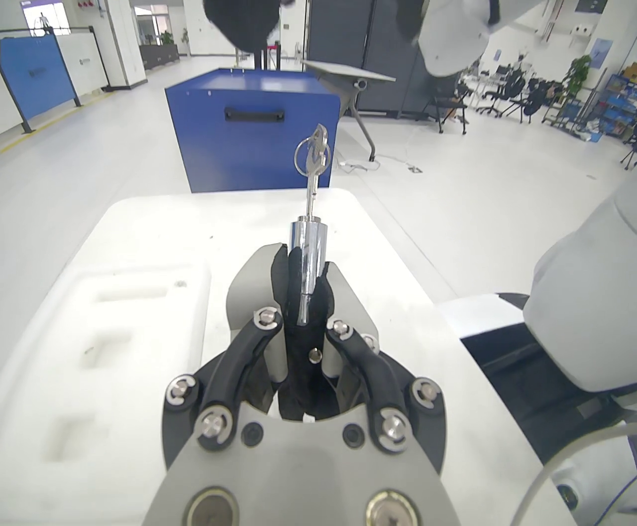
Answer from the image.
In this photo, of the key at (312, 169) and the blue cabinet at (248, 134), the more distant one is the blue cabinet.
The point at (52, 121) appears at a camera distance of 3.1m.
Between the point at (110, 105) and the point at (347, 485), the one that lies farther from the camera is the point at (110, 105).
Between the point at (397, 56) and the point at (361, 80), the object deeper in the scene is the point at (397, 56).
